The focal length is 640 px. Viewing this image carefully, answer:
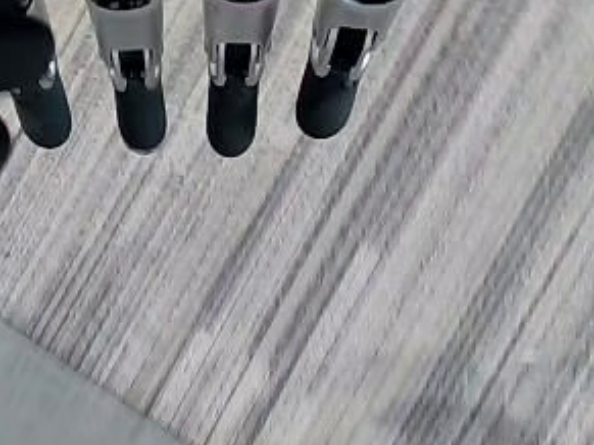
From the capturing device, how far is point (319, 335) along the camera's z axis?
51.5 cm

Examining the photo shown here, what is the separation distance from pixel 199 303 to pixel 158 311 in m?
0.038

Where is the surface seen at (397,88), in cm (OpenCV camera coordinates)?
(7.6, -10.4, 55.5)

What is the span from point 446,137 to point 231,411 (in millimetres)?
271

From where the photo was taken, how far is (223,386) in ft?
1.696

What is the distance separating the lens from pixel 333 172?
1.792ft

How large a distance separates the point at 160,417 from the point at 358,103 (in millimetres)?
307

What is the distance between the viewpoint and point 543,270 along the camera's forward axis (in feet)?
1.652

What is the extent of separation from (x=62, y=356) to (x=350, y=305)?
0.856 ft

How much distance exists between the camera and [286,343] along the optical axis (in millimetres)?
517

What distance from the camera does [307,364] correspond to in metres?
0.511

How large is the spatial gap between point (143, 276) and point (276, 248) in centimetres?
12.1

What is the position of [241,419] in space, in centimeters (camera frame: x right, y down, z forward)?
(-4.3, 15.8, 50.7)

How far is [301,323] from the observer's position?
51.9 centimetres

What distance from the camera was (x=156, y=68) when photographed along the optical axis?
0.171m

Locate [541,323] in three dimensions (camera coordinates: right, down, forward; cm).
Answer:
(17.1, 7.4, 49.5)

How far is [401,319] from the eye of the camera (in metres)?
0.510

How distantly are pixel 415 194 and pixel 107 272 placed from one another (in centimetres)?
26.8
